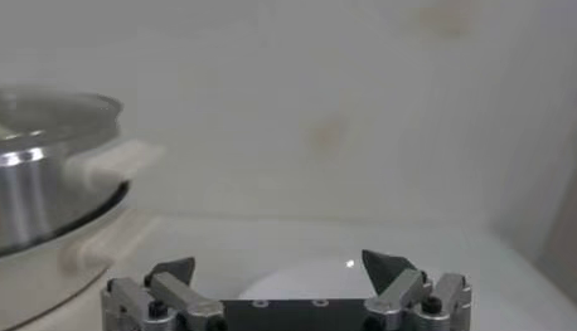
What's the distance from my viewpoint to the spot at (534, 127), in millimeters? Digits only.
638

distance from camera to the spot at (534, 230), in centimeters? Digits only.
68.7

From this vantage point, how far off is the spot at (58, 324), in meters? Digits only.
0.289

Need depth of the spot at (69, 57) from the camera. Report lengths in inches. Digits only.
23.9

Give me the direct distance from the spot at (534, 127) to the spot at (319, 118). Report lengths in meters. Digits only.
0.320

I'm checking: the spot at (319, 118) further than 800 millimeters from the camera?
No.

